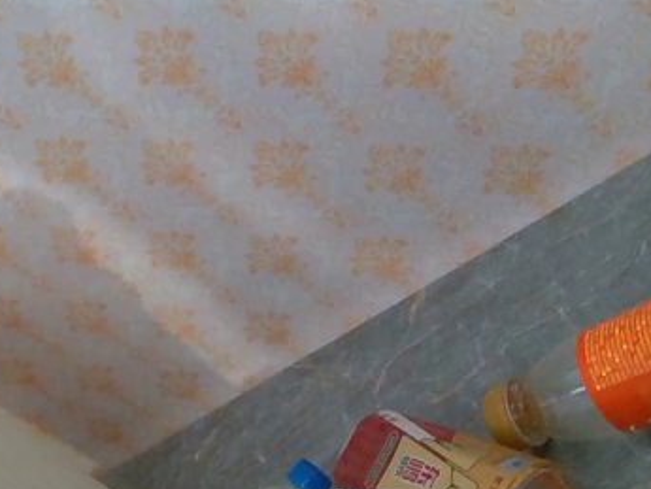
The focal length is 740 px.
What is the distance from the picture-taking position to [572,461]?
16.44 inches

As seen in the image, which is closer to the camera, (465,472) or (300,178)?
(465,472)

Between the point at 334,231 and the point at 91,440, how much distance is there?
44.6cm

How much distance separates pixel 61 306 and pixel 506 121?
468mm

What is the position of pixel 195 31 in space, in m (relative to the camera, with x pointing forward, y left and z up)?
(0.541, 0.096, 0.157)

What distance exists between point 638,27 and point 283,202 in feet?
0.983

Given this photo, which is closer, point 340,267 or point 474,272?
point 474,272

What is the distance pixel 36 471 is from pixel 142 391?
209mm

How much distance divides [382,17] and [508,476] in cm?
31.9

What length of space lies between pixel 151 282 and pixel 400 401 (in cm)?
27.7

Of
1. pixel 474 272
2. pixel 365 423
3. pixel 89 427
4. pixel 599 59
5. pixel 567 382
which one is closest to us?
pixel 567 382

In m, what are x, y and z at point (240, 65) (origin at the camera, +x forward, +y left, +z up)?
(0.554, 0.064, 0.135)

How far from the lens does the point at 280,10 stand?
1.720 feet

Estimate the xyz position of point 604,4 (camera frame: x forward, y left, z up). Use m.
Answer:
(0.497, -0.187, 0.161)

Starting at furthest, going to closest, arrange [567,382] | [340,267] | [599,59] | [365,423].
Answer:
1. [340,267]
2. [599,59]
3. [365,423]
4. [567,382]

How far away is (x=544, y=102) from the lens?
0.545m

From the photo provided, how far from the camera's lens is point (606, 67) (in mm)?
524

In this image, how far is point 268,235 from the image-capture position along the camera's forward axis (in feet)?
2.135

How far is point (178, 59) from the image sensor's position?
0.557 meters

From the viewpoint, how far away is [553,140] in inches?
22.15

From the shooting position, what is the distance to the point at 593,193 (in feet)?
1.830

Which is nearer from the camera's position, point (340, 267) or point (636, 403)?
point (636, 403)

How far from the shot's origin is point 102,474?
881mm
